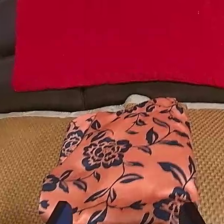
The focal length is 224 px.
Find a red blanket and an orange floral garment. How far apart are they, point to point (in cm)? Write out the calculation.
Red blanket: pixel (151, 16), depth ≈ 54.0 cm
Orange floral garment: pixel (123, 165), depth ≈ 32.9 cm
Gap in the image plane ≈ 39.2 cm
Depth gap = 54.0 − 32.9 = 21.1 cm
Straight-line distance = √(gap in the image plane² + depth gap²) = √(39.2² + 21.1²) = 44.5 cm
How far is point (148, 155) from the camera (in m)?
0.335
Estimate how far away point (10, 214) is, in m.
0.362
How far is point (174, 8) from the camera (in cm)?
52.6
